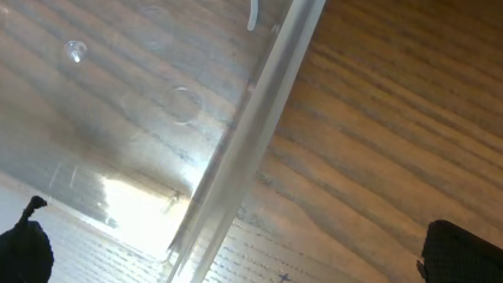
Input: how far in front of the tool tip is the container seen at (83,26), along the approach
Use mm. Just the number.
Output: 122
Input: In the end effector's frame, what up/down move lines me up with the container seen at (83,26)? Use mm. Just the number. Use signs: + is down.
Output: -29
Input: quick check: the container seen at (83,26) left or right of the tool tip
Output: left
